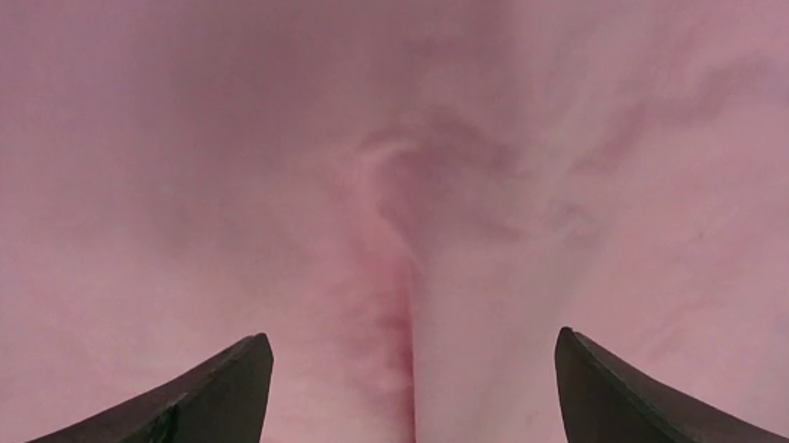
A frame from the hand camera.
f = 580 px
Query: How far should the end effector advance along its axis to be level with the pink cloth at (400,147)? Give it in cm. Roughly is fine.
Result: 7 cm
